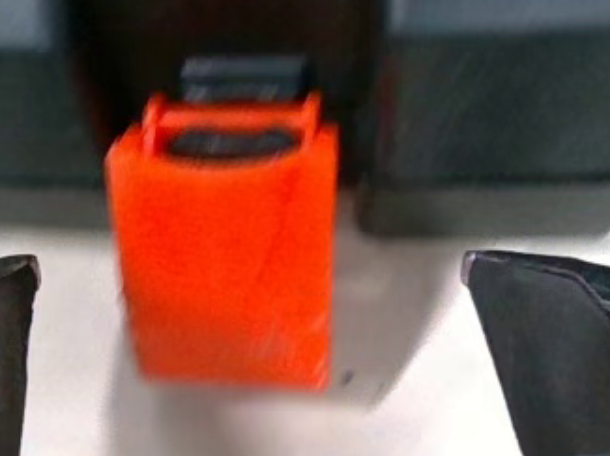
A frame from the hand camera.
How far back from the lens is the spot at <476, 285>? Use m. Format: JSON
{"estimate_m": 0.110}
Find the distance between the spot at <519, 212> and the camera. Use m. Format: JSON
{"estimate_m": 0.110}
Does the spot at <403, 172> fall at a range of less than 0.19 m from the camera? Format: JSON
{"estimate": true}
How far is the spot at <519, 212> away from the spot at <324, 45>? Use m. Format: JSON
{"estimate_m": 0.038}
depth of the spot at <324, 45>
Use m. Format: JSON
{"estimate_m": 0.093}
